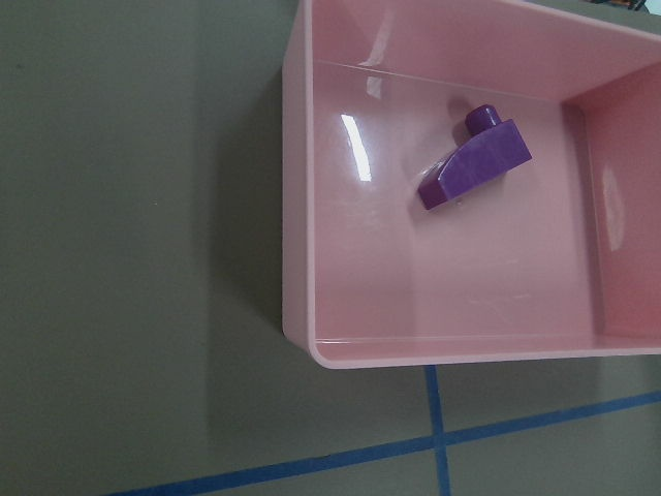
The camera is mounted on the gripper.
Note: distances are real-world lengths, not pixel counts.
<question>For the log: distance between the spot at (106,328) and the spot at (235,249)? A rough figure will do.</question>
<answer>0.10 m</answer>
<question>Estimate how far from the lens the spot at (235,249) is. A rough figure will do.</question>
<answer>0.35 m</answer>
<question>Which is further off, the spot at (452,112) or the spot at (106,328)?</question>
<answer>The spot at (452,112)</answer>
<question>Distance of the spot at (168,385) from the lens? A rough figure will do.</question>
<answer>0.32 m</answer>
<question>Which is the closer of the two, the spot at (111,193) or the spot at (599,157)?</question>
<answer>The spot at (111,193)</answer>
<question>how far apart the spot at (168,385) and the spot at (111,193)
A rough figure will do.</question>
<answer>0.14 m</answer>
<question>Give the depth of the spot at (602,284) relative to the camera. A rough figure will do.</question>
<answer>0.45 m</answer>
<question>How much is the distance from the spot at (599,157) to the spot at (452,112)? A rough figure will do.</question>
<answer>0.16 m</answer>
